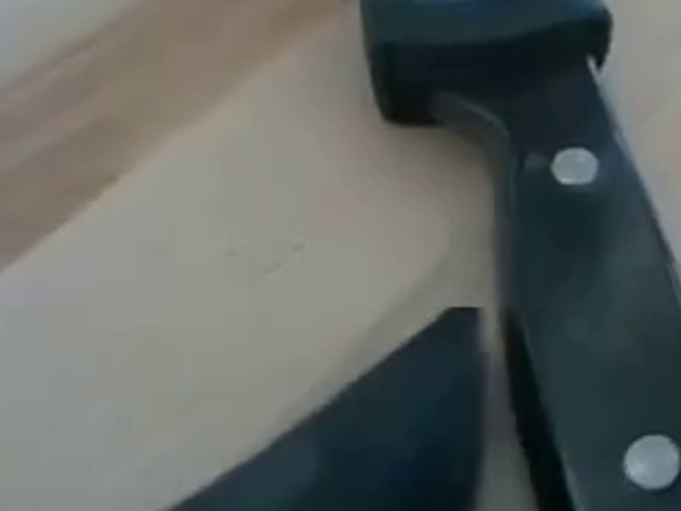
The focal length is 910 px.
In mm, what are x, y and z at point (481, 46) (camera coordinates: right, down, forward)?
(18, -26, 112)

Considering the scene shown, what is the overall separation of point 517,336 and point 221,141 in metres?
0.06

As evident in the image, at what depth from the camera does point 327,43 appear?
0.14m

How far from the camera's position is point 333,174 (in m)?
0.13

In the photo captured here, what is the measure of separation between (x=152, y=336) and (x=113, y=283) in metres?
0.01

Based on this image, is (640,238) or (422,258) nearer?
(640,238)

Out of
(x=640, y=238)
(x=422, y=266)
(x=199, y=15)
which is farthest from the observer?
(x=199, y=15)

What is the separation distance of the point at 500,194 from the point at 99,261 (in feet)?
0.18

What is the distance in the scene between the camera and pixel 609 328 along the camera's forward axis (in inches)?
3.59

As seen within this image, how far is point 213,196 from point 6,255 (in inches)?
1.06

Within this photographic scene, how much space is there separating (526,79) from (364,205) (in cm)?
2.8

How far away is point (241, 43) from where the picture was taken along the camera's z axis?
14.4 cm

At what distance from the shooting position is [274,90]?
0.14 m

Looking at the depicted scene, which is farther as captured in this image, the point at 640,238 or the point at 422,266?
the point at 422,266

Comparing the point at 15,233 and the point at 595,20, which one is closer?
the point at 595,20

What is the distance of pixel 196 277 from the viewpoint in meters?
0.12

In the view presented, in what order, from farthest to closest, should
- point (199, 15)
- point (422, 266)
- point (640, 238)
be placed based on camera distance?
point (199, 15), point (422, 266), point (640, 238)

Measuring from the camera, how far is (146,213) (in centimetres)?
13.0

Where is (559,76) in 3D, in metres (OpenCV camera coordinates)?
(0.027, -0.023, 0.111)

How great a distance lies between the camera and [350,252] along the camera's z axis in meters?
0.12

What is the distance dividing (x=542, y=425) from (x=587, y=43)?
5.1 cm

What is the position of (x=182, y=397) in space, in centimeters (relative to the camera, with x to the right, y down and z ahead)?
(-1.8, 1.7, 11.5)

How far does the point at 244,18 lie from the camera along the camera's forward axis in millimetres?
147
